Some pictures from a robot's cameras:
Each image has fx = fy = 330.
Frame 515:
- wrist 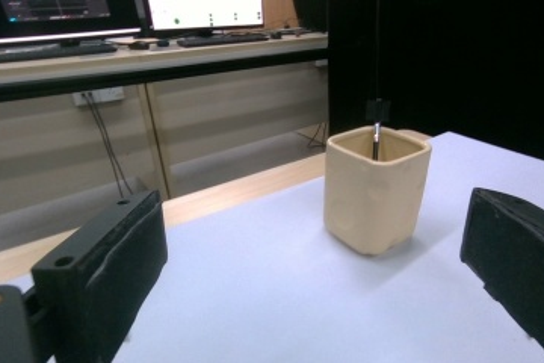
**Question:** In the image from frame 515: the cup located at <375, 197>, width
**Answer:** about 9.6 cm

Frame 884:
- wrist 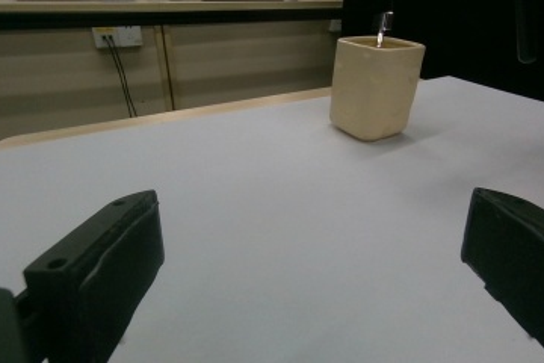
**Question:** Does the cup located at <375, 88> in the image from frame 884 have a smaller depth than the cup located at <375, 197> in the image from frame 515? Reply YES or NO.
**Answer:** NO

